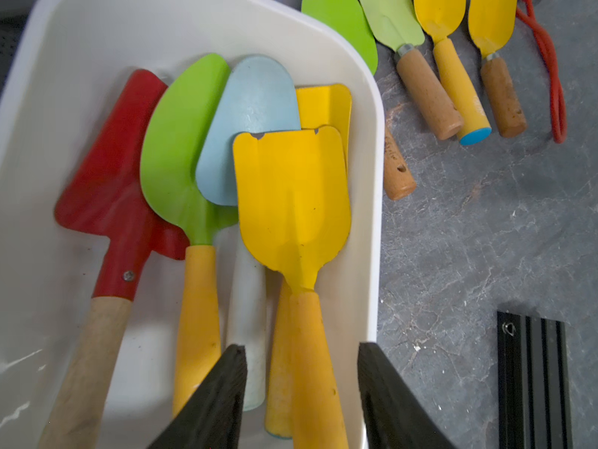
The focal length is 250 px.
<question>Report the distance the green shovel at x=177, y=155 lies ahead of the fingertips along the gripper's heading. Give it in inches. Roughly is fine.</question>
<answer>3 in.</answer>
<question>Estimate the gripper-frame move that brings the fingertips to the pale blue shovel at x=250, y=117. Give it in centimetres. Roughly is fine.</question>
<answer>Shift 3 cm to the left, 7 cm up and 10 cm forward.</answer>
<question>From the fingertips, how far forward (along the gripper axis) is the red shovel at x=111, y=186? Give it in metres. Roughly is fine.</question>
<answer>Something like 0.06 m.</answer>
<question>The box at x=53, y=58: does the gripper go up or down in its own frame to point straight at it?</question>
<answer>For pointing at the box at x=53, y=58, the required vertical shift in gripper coordinates is up.</answer>
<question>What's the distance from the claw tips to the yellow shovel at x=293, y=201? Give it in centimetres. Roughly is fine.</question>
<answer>8 cm, roughly.</answer>
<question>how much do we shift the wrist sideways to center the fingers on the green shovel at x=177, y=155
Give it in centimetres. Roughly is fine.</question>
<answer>7 cm to the left.</answer>
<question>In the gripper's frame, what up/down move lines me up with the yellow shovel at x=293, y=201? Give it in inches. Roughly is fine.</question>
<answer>The up/down offset of the yellow shovel at x=293, y=201 from the tool axis, in the tool frame, is 1 in up.</answer>
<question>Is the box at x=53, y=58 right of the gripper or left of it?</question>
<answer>Left, judging by the image.</answer>
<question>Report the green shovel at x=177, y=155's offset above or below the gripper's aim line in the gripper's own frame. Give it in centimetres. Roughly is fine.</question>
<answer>The gripper's vertical error to the green shovel at x=177, y=155, expressed in its own frame, is 5 cm up.</answer>
